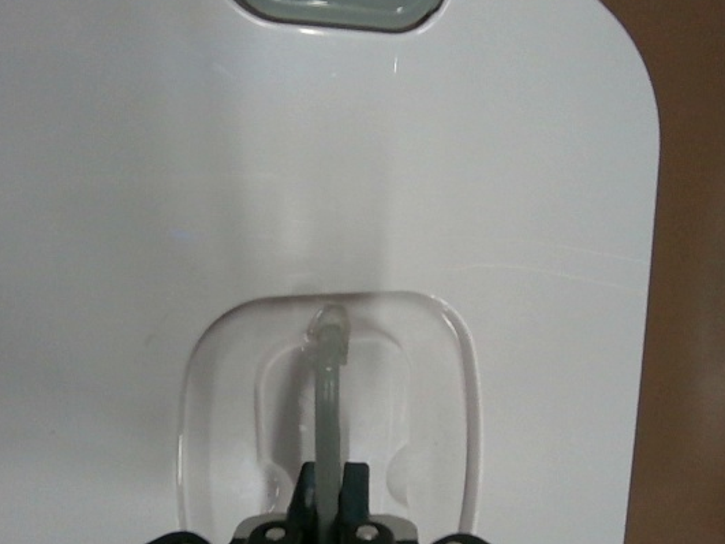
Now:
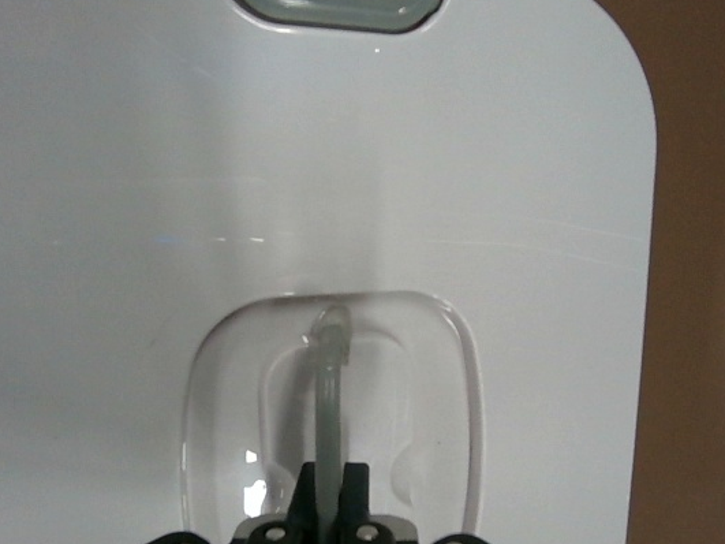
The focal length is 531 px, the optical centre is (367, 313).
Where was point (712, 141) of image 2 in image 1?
[678, 156]
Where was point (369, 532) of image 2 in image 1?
on the gripper
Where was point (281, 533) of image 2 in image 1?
on the gripper
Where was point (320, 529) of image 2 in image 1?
on the gripper
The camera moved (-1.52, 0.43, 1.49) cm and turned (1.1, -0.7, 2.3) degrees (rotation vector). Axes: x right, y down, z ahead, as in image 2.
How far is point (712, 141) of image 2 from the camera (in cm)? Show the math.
Same point in image 1: (678, 156)
Lens distortion: small
Corrected for the turn = (678, 156) rotated by (-1.1, 0.7, -2.3) degrees = (679, 153)
Shift in x = 679 - 712 = -33 px
Pixels from centre = 679 - 367 = 312 px
Depth = (focal length · move right - pixels from centre · move ahead) / shift = (531 · (-1.52) - 312 · 1.49) / (-33) = (-807.12 - 464.88) / (-33) = -1272 / (-33) = 38.5 cm
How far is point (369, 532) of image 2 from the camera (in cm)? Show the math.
Same point in image 1: it moves with the camera, so can't triangulate
Depth ≈ 11.9 cm
